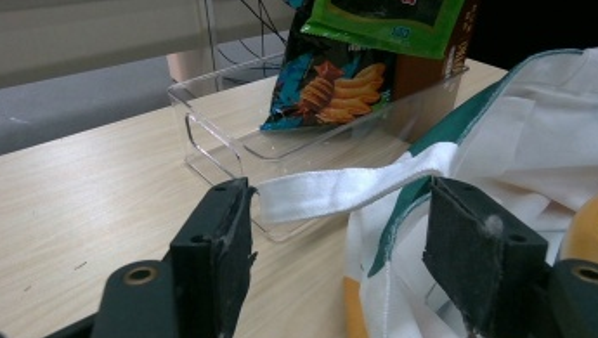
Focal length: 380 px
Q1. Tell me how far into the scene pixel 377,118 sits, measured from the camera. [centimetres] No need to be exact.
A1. ~31 centimetres

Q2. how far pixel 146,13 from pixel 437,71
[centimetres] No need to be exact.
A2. ~134 centimetres

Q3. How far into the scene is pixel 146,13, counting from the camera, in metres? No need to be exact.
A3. ~1.39 metres

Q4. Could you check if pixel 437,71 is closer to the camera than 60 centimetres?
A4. Yes

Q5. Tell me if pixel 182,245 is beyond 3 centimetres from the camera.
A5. Yes

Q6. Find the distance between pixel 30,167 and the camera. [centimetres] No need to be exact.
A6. ~37 centimetres

